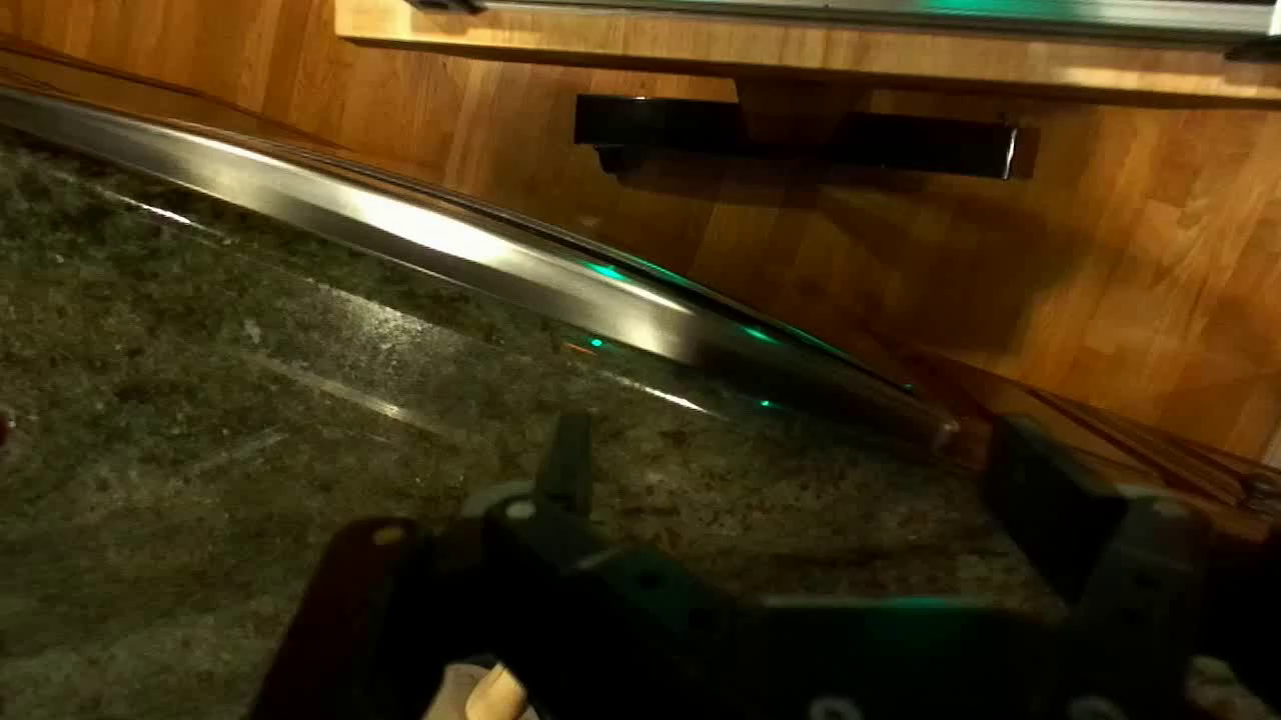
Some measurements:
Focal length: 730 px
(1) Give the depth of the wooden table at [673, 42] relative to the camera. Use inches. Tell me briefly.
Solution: 17.0 inches or so.
